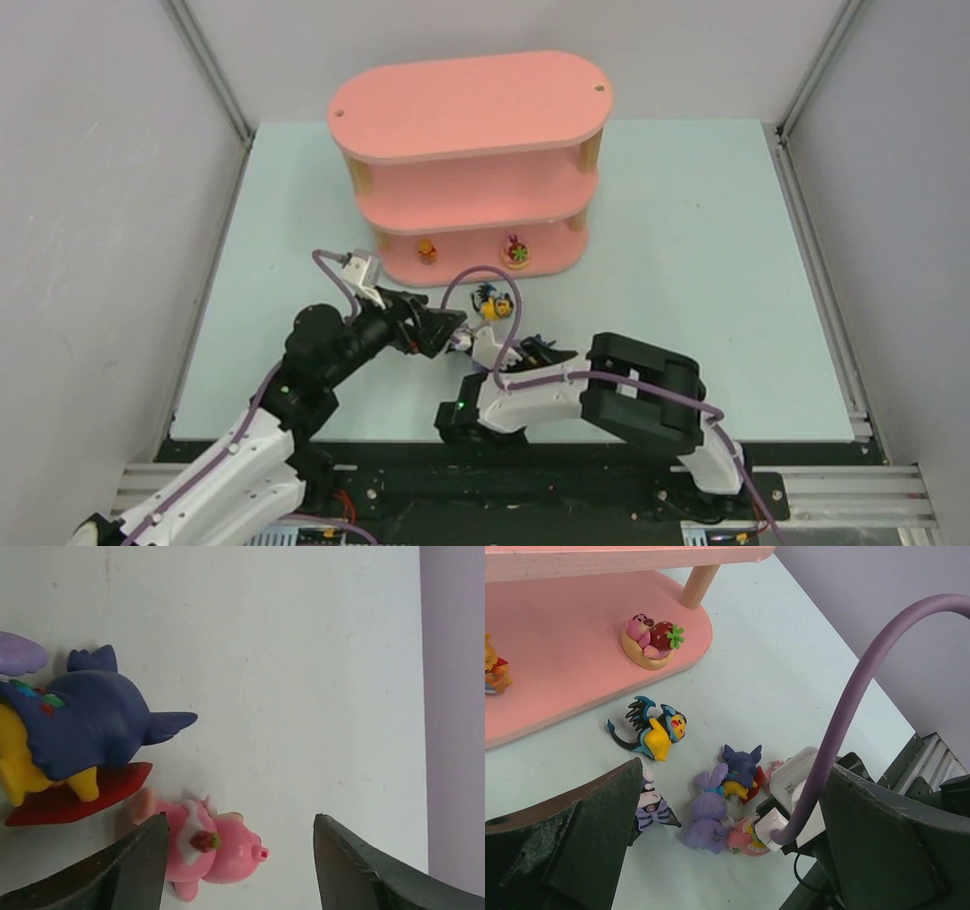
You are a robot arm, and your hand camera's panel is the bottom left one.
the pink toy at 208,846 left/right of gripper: left
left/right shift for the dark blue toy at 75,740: left 5 cm
